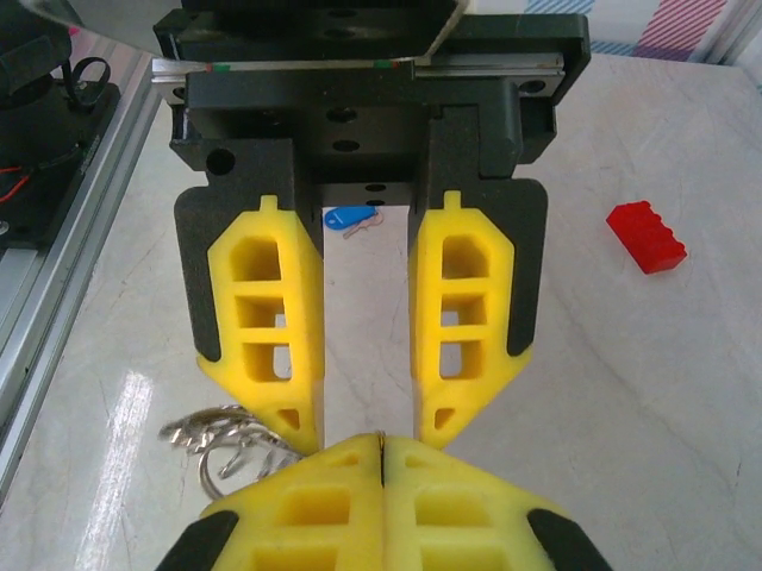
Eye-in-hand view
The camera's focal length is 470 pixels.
Operator: Suppose the image is cut in two down the middle and only the right piece is saved. Is the red block seen at 651,244 in the saved piece?
[1] yes
[2] no
Robot: [1]
Operator: Knock the red block seen at 651,244 into the blue key seen at 342,217: which way does the blue key seen at 342,217 go on camera, left or right?
[1] left
[2] right
Robot: [1]
